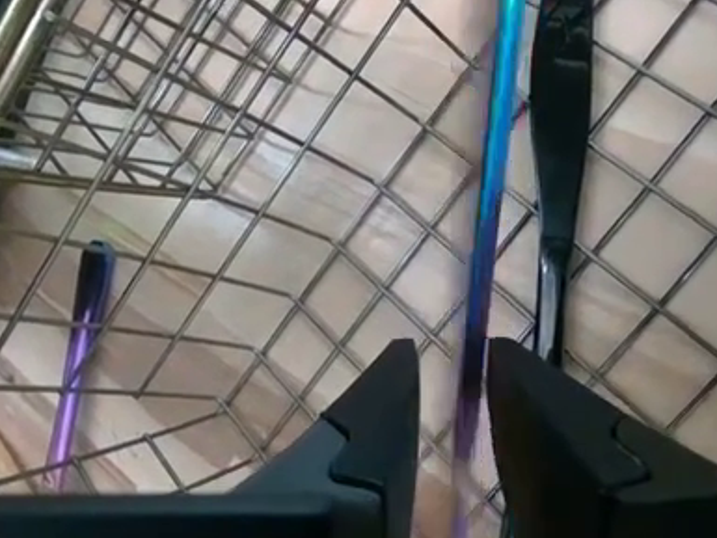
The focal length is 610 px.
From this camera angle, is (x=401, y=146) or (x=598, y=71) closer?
(x=598, y=71)

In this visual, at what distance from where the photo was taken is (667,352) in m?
0.18

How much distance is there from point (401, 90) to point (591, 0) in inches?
2.86

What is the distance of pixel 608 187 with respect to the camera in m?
0.19

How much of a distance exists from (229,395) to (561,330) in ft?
0.45

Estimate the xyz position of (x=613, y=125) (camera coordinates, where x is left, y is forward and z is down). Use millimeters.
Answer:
(-83, 188, -46)

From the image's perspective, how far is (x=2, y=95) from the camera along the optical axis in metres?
0.14

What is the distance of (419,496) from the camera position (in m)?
0.21

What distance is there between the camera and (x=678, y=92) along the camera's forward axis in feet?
0.59

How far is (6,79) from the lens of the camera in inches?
5.45

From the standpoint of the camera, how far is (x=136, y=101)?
0.959 ft

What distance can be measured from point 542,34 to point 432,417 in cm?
13.7

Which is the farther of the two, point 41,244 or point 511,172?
point 41,244

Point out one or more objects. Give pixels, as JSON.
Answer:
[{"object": "slim purple-blue utensil", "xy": [490, 183]}]

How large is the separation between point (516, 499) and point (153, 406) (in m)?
0.22

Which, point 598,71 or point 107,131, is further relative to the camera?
point 107,131

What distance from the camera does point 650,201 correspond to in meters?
0.18

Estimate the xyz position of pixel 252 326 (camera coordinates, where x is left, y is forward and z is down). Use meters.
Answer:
(0.043, 0.253, 0.024)
